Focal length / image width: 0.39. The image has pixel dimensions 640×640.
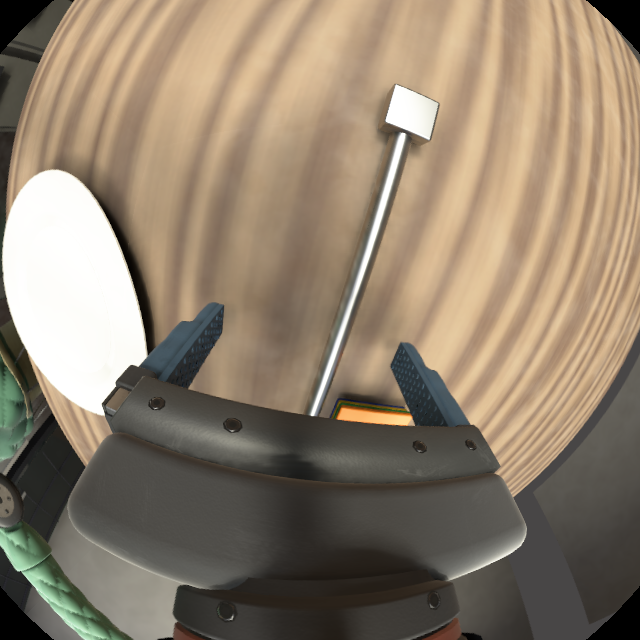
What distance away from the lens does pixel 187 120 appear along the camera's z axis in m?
0.110

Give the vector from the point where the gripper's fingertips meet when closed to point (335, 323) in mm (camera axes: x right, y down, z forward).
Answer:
(15, -9, 10)

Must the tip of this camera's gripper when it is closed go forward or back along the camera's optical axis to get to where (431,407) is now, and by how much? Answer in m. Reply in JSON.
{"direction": "back", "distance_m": 0.047}

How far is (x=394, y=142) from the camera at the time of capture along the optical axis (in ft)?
0.371

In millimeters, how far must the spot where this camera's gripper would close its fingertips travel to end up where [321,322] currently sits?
23

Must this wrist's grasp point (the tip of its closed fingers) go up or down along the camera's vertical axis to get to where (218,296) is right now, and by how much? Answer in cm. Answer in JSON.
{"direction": "up", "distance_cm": 2.7}

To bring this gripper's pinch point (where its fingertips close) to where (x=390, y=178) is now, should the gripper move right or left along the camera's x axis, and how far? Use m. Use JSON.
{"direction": "right", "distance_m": 0.044}

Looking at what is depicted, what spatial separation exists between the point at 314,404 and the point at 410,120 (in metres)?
0.203

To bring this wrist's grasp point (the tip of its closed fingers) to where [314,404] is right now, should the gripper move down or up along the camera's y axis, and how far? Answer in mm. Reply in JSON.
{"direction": "down", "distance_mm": 55}

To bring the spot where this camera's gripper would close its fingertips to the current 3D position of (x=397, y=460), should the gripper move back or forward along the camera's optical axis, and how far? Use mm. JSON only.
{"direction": "back", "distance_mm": 97}

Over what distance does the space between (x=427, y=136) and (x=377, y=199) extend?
50mm

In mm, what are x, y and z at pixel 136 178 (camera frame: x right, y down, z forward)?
(-128, -99, 123)

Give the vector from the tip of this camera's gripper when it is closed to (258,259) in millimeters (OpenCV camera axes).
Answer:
(-34, -49, 1)

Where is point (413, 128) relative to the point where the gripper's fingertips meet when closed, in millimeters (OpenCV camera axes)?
(56, -117, -49)

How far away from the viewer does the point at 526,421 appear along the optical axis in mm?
245

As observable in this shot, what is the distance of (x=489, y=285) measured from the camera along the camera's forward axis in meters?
0.163

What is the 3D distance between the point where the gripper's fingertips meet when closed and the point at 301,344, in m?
0.030

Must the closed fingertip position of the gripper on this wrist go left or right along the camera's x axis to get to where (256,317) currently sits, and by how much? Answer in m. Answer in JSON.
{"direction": "left", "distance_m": 0.039}

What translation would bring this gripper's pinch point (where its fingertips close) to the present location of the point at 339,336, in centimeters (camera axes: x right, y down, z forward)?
(1.7, 0.0, 1.0)
